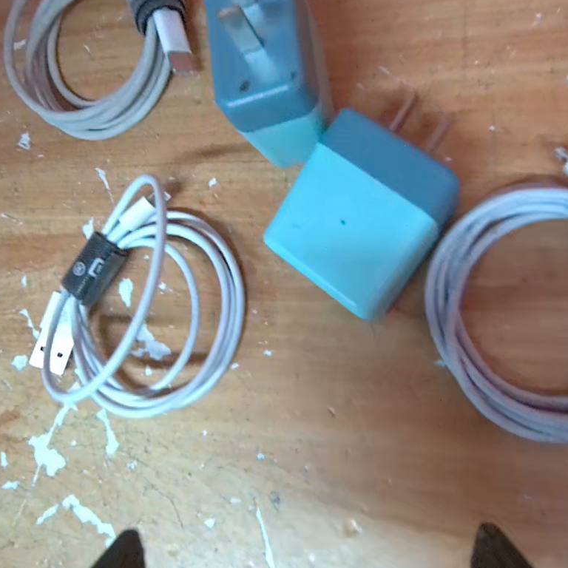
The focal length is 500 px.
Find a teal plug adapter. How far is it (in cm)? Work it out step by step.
Position in the image: (373, 197)
Edges: (311, 152), (435, 240)
Size in pixels = sqrt((435 - 311)**2 + (240 - 152)**2) = 152 px
Real size ~ 4.2 cm
Distance from the camera = focal length * real size / size in pixels = 500 * 4.2 / 152 = 13.8 cm
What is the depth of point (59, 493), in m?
0.18
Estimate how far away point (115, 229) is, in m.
0.18
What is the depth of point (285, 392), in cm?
16.3
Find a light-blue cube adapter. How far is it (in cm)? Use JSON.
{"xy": [265, 44], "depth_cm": 13.2}
